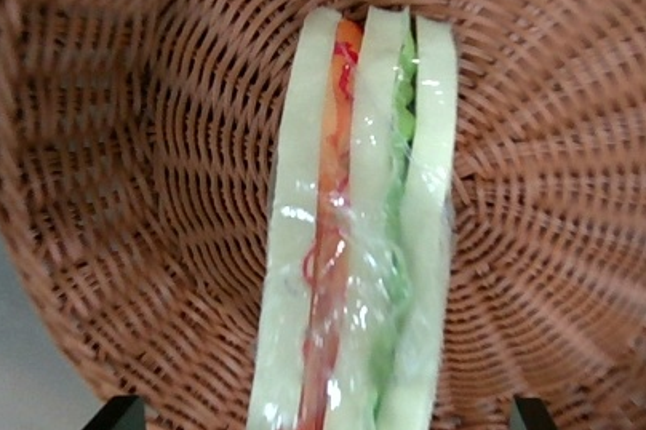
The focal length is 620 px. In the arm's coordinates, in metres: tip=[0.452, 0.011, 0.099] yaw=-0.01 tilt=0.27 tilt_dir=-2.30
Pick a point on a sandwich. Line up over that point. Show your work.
Sandwich: at (354, 282)
Where the gripper would land: (332, 406)
Gap right in the image ~ 0.004 m
Gap up in the image ~ 0.032 m
Image right, in the arm's axes = (cos(yaw), sin(yaw)) = (cos(-0.01), sin(-0.01)) = (1.000, -0.010)
Image up, in the arm's axes = (-sin(yaw), cos(yaw)) = (0.010, 1.000)
Move = gap right * image right + gap up * image up = 0.004 * (1.000, -0.010) + 0.032 * (0.010, 1.000) = (0.004, 0.032) m
Target = tip + move = (0.452, 0.011) + (0.004, 0.032) = (0.456, 0.043) m
Length of the move = sqrt(0.004**2 + 0.032**2) = 0.032 m
Already lined up (within 0.02 m)? 0.032 >= 0.02, so no
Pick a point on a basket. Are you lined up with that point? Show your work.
Basket: at (630, 136)
Where the gripper would land: (332, 406)
Gap right in the image ~ 0.083 m
Gap up in the image ~ 0.055 m
Image right, in the arm's axes = (cos(yaw), sin(yaw)) = (cos(-0.01), sin(-0.01)) = (1.000, -0.010)
Image up, in the arm's axes = (-sin(yaw), cos(yaw)) = (0.010, 1.000)
Move = gap right * image right + gap up * image up = 0.083 * (1.000, -0.010) + 0.055 * (0.010, 1.000) = (0.084, 0.054) m
Target = tip + move = (0.452, 0.011) + (0.084, 0.054) = (0.536, 0.065) m
Length of the move = sqrt(0.084**2 + 0.054**2) = 0.100 m
Lined up (within 0.02 m)? 0.100 >= 0.02, so no
